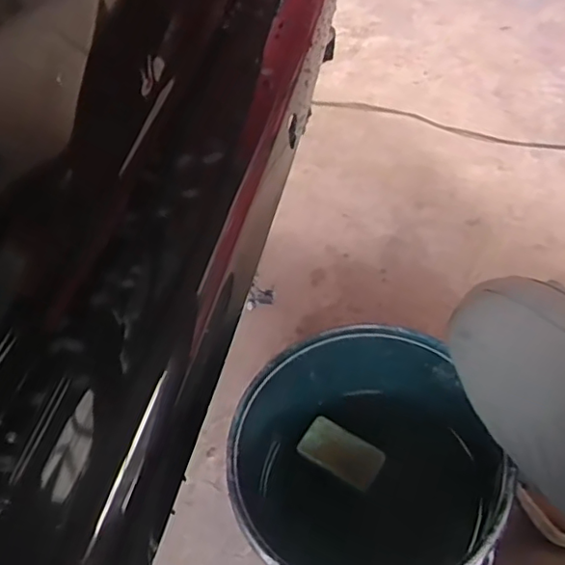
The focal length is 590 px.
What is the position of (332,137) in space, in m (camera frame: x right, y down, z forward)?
(0.131, -0.382, 1.554)

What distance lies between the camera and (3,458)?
0.890 feet

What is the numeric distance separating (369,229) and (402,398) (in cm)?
59.0

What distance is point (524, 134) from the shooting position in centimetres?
142.8

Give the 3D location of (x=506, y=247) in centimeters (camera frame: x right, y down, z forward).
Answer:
(45.5, -7.2, 119.8)

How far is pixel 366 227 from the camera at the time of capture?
51.80 inches

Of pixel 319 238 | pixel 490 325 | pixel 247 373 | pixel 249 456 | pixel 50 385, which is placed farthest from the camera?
pixel 319 238

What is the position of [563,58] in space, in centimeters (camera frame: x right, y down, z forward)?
(77.4, -61.7, 162.3)

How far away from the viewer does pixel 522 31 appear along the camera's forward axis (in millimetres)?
1747

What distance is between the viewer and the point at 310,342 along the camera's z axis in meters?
0.735

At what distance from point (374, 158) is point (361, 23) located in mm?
676

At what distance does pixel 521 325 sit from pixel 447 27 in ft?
5.077

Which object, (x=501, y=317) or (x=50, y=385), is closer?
(x=50, y=385)

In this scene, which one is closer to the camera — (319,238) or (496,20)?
(319,238)

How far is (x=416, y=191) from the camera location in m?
1.357

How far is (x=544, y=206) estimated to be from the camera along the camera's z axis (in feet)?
4.105

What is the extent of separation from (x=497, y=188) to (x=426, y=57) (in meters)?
0.602

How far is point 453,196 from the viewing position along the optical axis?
1343mm

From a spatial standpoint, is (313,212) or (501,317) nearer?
(501,317)

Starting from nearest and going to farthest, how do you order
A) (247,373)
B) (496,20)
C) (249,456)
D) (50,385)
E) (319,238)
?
(50,385), (249,456), (247,373), (319,238), (496,20)

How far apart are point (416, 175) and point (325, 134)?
0.300 metres

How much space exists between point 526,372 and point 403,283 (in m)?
0.652

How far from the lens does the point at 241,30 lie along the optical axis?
1.651 feet
